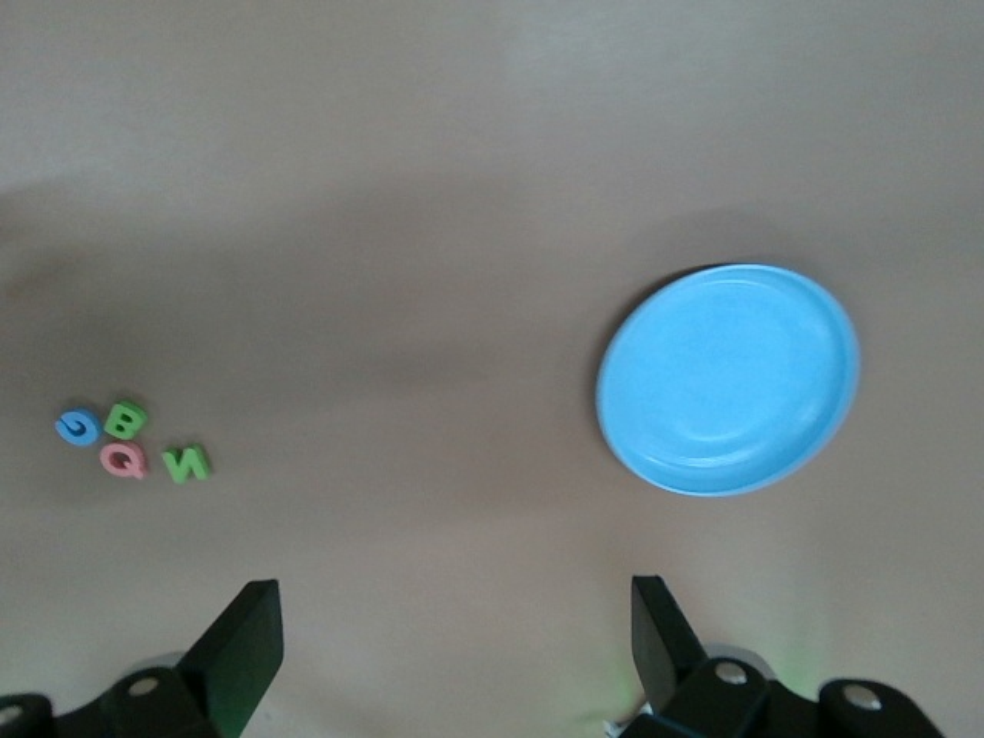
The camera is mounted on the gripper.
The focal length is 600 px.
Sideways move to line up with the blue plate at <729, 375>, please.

Right: 8.0 in

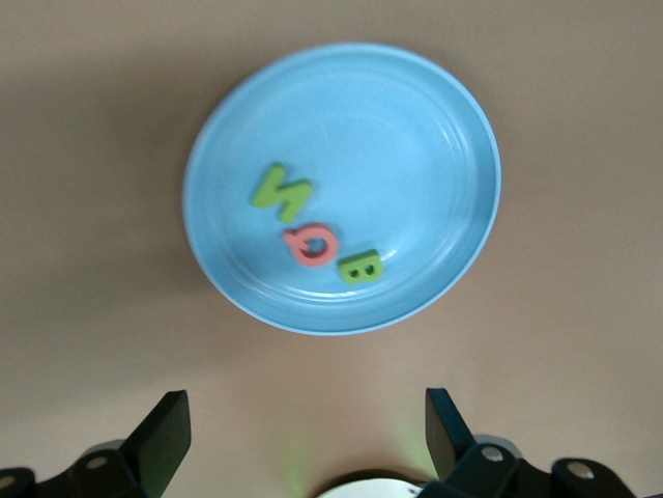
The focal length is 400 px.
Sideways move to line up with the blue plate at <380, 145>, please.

Right: 1.6 in

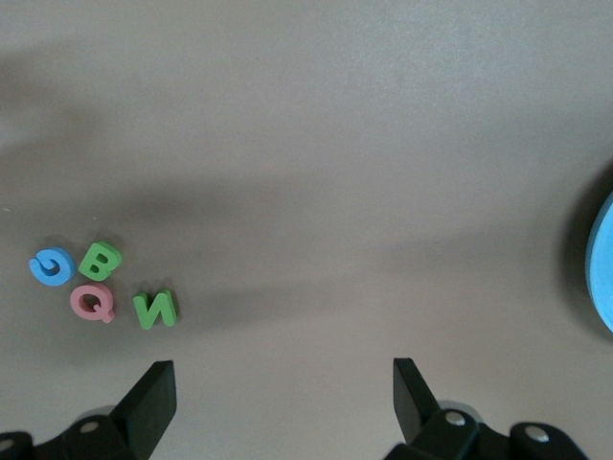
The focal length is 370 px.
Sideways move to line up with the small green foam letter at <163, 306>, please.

Left: 4.3 in

